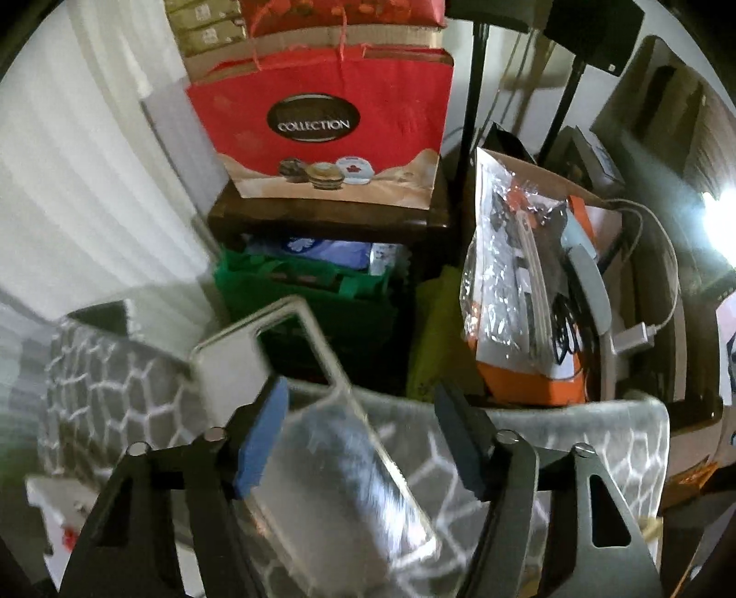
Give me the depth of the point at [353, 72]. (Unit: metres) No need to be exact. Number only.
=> 0.22
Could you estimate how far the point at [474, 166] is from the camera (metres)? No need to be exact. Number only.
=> 0.38
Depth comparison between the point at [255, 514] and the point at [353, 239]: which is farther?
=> point at [353, 239]
